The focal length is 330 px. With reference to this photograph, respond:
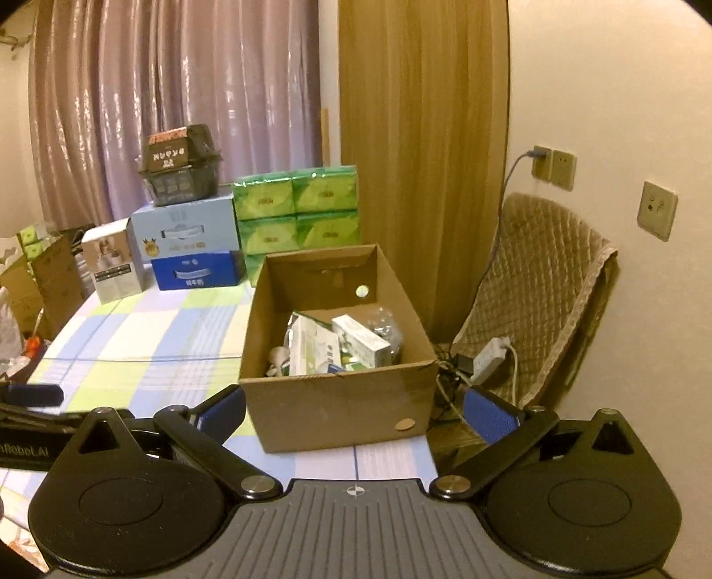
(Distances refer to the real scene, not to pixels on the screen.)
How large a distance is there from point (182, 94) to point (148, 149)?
1.086 metres

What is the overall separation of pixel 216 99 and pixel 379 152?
3.697ft

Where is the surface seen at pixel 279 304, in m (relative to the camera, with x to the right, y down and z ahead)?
(-0.150, -0.007, 0.662)

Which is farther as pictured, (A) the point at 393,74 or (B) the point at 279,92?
(B) the point at 279,92

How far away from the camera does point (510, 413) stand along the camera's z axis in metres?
0.091

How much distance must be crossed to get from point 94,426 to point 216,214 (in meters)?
0.708

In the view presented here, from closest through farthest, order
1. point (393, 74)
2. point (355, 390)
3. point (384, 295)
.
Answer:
1. point (355, 390)
2. point (384, 295)
3. point (393, 74)

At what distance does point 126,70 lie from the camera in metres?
1.108

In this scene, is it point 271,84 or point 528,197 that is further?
point 271,84

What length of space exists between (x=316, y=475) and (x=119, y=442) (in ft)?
1.165

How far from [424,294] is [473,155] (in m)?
0.488

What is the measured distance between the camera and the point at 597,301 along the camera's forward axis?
1.907 feet

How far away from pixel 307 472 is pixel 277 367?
0.171 m

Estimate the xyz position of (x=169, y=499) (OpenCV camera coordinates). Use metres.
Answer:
(-0.034, 0.035, 0.047)

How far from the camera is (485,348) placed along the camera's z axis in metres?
0.872

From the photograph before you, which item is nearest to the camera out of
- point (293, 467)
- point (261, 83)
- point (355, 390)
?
point (355, 390)

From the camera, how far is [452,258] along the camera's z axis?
105.8 cm

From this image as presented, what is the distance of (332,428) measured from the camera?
380 mm

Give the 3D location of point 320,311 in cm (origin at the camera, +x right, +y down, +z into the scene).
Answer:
(-6.8, 0.8, 67.7)

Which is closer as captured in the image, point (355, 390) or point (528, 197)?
point (355, 390)

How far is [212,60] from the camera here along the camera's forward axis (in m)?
1.237

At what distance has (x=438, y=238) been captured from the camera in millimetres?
1011

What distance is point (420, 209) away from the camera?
37.52 inches
